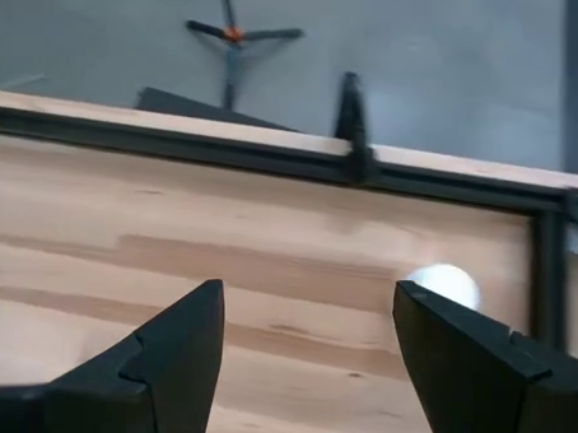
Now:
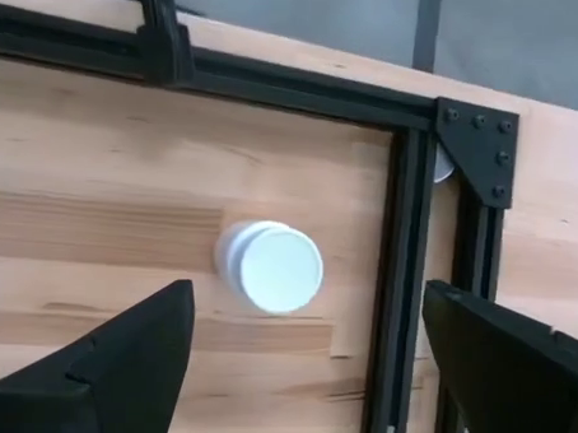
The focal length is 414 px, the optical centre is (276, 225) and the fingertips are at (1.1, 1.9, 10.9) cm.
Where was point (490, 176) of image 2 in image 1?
out of view
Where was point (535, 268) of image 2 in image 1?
out of view
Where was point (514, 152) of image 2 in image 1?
out of view
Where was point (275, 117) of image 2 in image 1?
[437, 206]
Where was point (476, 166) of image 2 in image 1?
out of view
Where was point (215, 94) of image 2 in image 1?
[393, 191]
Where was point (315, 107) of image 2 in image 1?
[466, 198]
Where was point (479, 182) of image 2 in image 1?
out of view
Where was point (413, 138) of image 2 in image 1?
[548, 218]
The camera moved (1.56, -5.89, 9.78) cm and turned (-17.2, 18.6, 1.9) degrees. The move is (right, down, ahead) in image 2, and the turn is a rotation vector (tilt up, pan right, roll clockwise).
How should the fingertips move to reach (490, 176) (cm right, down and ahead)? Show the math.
Same point in image 1: out of view, so can't triangulate
Depth: about 26.4 cm
Right of the camera: about 13.8 cm
Down from the camera: about -3.2 cm
From the fingertips = (right, down, depth) - fingertips = (13.8, -3.2, 26.4) - (1.1, 1.9, 10.9) = (12.7, -5.1, 15.5) cm
Between the fingers? no
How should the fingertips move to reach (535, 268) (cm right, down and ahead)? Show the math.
Same point in image 1: out of view, so can't triangulate
Depth: about 30.1 cm
Right of the camera: about 19.0 cm
Down from the camera: about 3.1 cm
From the fingertips = (right, down, depth) - fingertips = (19.0, 3.1, 30.1) - (1.1, 1.9, 10.9) = (17.9, 1.2, 19.2) cm
Between the fingers? no
